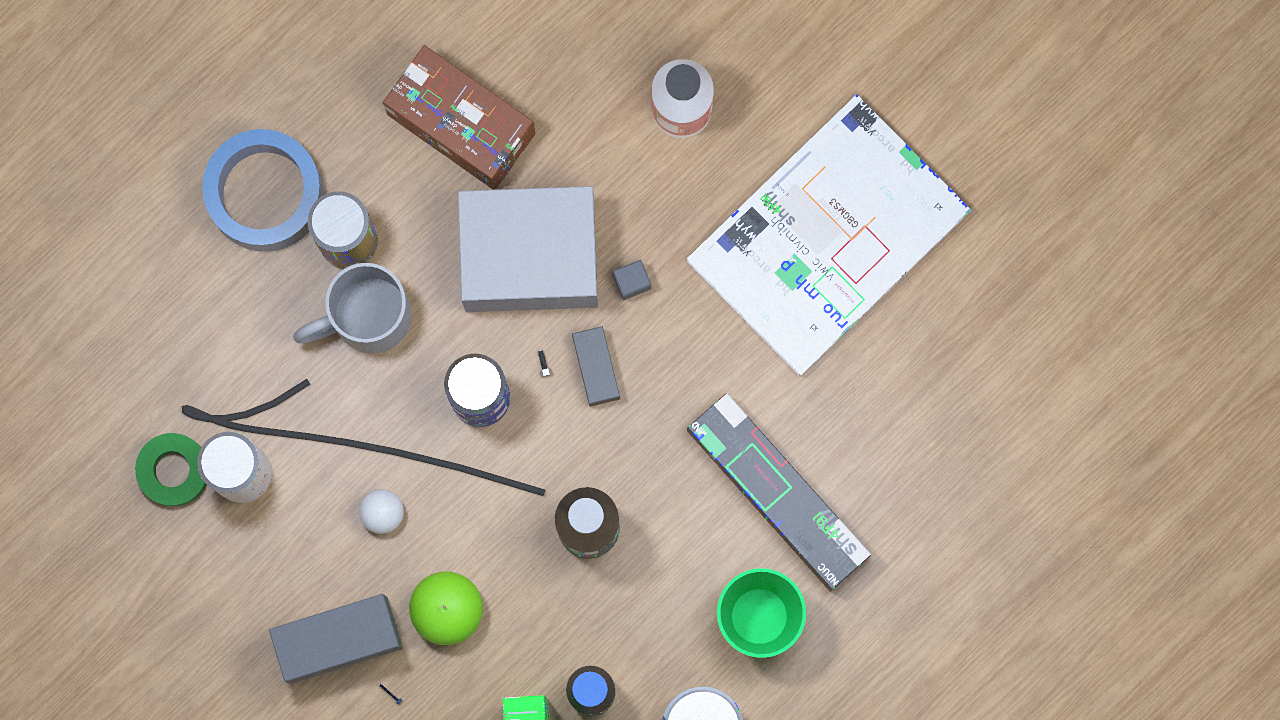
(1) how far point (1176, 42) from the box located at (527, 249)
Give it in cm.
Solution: 62cm
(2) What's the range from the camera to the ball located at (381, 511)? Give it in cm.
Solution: Close to 376cm.
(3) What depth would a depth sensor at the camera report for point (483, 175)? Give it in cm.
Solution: About 377cm.
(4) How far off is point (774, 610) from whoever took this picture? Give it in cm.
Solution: That's 379cm.
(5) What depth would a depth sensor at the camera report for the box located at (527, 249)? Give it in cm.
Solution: Roughly 373cm.
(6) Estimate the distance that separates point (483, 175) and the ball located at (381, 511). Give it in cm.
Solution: Looks like 31cm.
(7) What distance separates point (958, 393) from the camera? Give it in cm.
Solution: Roughly 381cm from the viewpoint.
